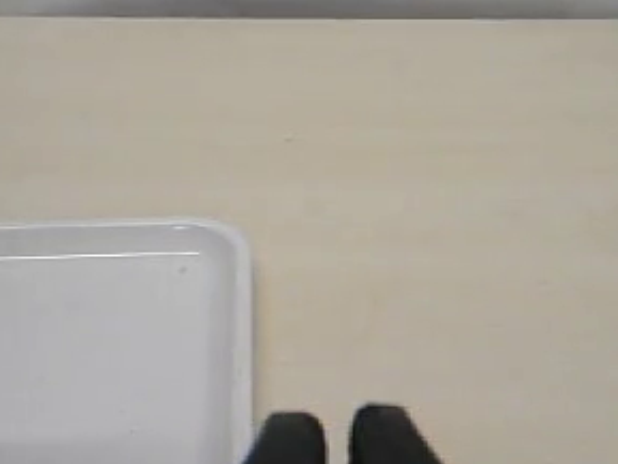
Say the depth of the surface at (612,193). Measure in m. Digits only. 0.525
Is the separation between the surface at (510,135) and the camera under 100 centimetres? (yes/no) yes
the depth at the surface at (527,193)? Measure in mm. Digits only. 523
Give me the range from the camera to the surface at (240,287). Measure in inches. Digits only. 17.5
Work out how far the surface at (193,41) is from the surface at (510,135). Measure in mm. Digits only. 218
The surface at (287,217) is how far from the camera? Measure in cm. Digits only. 50.1
